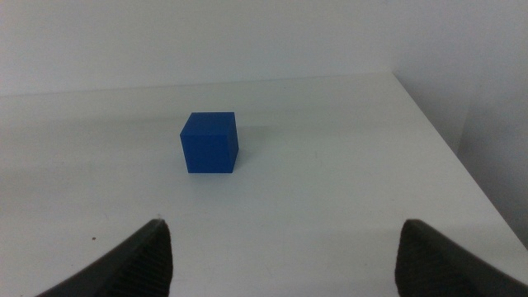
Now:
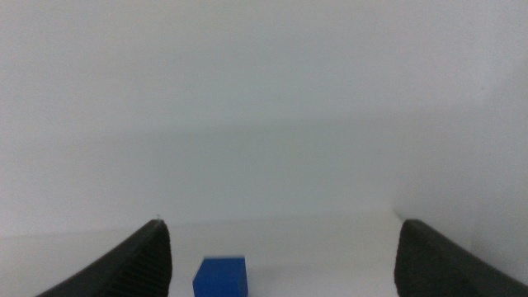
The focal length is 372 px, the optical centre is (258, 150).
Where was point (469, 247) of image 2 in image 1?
[464, 113]
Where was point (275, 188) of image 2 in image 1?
[268, 47]
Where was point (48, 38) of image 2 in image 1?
out of view
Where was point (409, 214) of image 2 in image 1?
[408, 78]
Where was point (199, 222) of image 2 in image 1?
[186, 83]
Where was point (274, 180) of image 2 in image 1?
[267, 37]
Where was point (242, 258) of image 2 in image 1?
[231, 112]
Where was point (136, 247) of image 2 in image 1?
on the gripper
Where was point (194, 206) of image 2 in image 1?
[180, 66]
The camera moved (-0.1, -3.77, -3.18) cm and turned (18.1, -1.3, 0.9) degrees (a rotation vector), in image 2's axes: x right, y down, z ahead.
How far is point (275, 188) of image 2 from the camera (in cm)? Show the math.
Same point in image 1: (268, 47)
Lens distortion: small
Corrected for the turn = (268, 47) rotated by (-18.1, 1.3, -0.9) degrees = (275, 167)
Parallax in y = 167 − 188 = -21 px
Pixels from centre = 167 − 150 = 17 px
Depth = (focal length × move down − pixels from centre × move ahead) ÷ parallax = (372 × (-3.77) − 17 × (-3.18)) ÷ (-21) = (-1402.44 − (-54.06)) ÷ (-21) = -1348.38 ÷ (-21) = 64.2 cm
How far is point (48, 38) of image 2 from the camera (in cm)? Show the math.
Same point in image 1: out of view, so can't triangulate
Depth ≈ 58.1 cm
